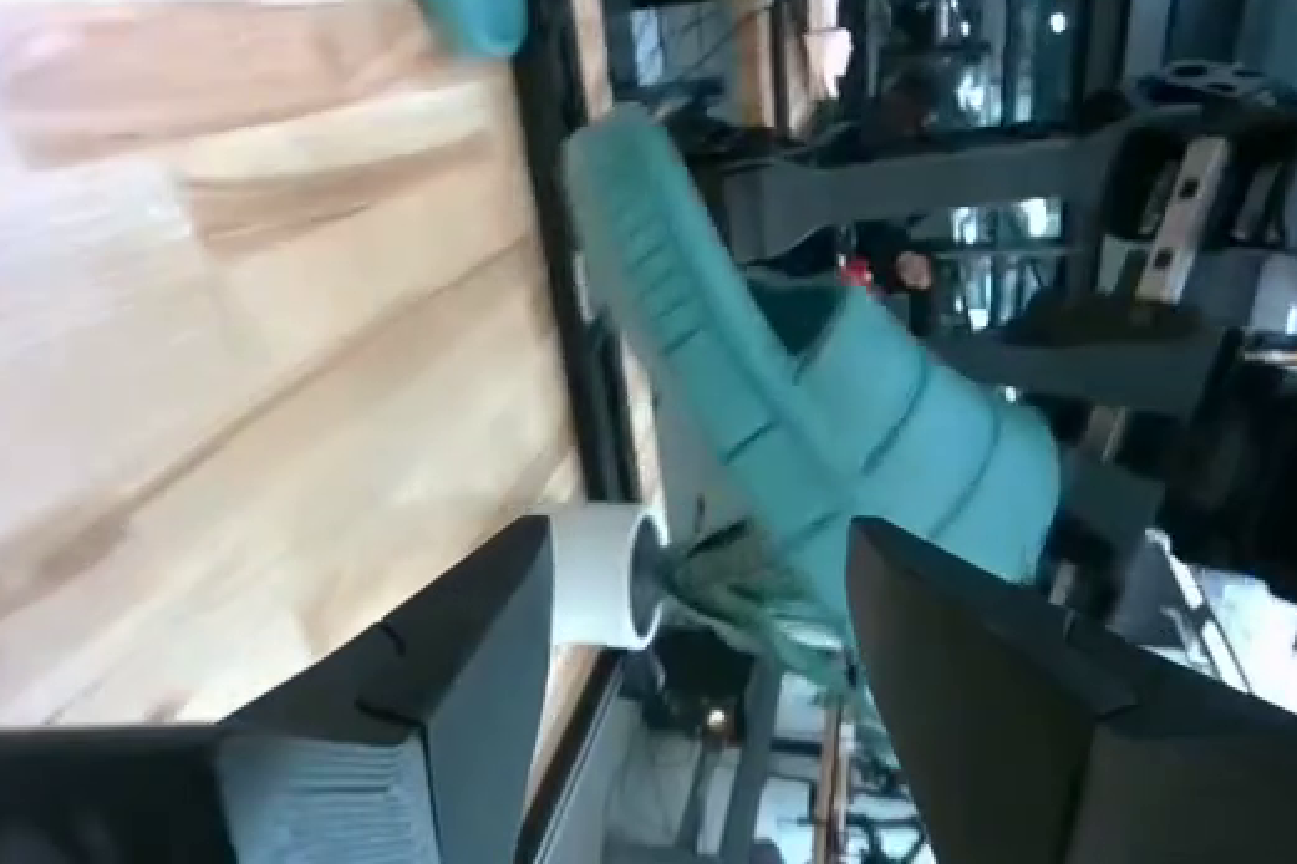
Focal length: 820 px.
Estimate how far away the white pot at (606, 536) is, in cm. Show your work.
Physical size ≈ 9.2 cm
Opposite edges: (602, 504), (602, 646)
Apparent size = 646 - 504 = 142 px
Depth = focal length * physical size / apparent size = 820 * 9.2 / 142 = 53.1 cm
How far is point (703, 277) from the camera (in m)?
0.16
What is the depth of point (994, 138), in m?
0.48
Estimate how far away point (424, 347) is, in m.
0.42
